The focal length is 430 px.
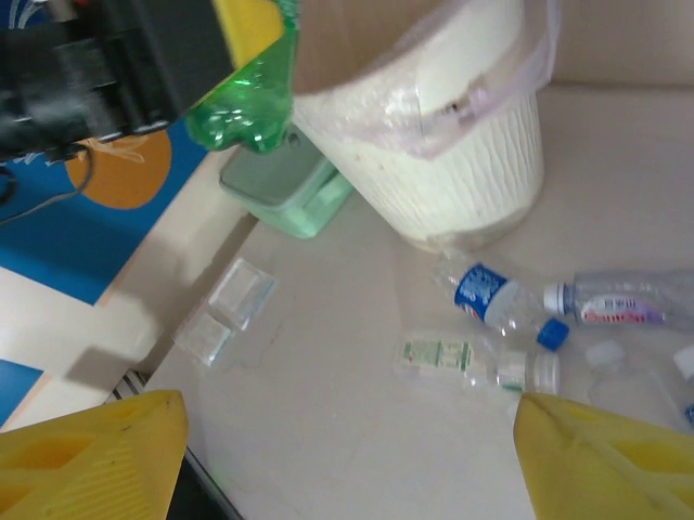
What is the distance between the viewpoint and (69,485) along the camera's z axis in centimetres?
5.7

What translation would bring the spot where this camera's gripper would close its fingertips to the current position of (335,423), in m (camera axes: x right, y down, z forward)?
(-0.013, 0.167, 0.428)

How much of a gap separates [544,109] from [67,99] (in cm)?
58.6

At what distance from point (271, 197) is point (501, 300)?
379mm

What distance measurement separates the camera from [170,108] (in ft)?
0.643

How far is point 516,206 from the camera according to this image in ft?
1.642

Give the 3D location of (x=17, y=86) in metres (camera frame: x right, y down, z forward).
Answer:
(-0.152, -0.081, 0.196)

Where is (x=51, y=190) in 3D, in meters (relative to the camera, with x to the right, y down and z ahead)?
(-0.421, -0.100, 0.605)

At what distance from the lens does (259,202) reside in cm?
67.1

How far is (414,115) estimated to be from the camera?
0.333 metres

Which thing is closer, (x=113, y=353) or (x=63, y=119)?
(x=63, y=119)

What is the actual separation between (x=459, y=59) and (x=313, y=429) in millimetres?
440

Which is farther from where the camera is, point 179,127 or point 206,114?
point 179,127

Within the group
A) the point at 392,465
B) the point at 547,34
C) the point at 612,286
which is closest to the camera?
the point at 547,34

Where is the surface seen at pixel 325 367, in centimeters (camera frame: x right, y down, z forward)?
(-2.5, 14.4, 56.8)

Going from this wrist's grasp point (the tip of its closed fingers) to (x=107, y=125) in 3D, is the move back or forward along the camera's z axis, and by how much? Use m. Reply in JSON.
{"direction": "forward", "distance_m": 0.099}

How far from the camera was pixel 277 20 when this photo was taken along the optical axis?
208mm

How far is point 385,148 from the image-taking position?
0.359 m

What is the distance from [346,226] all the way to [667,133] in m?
0.427

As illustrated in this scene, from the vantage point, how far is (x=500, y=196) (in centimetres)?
46.7

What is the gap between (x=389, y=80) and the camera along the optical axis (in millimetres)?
309

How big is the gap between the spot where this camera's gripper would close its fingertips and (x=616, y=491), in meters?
0.050

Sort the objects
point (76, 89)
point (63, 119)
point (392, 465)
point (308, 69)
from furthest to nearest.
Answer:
point (308, 69), point (392, 465), point (63, 119), point (76, 89)

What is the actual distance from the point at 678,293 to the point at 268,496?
490 millimetres

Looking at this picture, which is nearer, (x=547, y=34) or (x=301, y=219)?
(x=547, y=34)

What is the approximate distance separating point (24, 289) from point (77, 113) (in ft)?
1.794

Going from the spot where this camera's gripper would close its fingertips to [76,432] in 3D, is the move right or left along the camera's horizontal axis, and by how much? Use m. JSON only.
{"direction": "left", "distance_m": 0.047}
